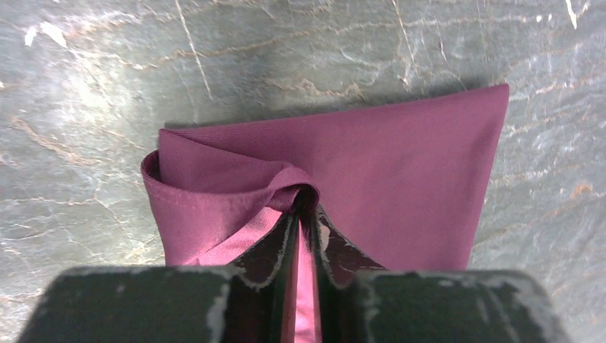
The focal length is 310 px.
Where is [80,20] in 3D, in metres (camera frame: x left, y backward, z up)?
(0.078, -0.105, 0.052)

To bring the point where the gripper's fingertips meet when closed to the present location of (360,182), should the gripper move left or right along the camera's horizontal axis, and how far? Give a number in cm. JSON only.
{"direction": "right", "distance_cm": 3.1}

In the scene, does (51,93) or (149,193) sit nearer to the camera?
(51,93)

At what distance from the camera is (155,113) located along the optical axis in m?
0.126

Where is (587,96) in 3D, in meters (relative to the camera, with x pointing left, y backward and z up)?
(-0.176, -0.192, 0.048)

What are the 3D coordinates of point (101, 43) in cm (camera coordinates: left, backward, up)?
(7.4, -11.0, 4.7)

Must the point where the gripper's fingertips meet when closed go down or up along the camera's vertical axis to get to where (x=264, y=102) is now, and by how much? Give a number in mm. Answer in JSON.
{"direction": "up", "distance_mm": 49}

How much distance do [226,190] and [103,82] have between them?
0.063m

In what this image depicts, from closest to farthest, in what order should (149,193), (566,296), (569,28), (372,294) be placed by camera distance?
(372,294), (149,193), (569,28), (566,296)

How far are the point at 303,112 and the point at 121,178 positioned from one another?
8.5 centimetres

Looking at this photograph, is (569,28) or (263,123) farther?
(569,28)

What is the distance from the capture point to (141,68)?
11.7 centimetres

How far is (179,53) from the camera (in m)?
0.118

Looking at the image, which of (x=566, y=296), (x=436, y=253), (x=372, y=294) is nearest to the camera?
(x=372, y=294)

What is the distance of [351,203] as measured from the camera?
0.574 ft

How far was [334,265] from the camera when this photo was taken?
0.079 meters

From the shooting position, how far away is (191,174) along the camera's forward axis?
0.452ft

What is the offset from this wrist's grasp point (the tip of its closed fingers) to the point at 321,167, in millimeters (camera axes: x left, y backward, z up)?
(-9, -9, 21)

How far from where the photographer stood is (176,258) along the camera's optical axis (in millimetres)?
148

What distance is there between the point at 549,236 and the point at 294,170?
24.3 centimetres

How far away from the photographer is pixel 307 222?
4.80 inches

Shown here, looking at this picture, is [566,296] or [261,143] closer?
[261,143]

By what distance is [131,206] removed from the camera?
14.1 centimetres

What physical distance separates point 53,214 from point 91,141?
40mm

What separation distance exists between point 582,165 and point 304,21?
232 millimetres

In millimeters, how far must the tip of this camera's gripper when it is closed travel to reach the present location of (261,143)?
38

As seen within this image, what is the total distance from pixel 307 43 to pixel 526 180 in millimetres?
184
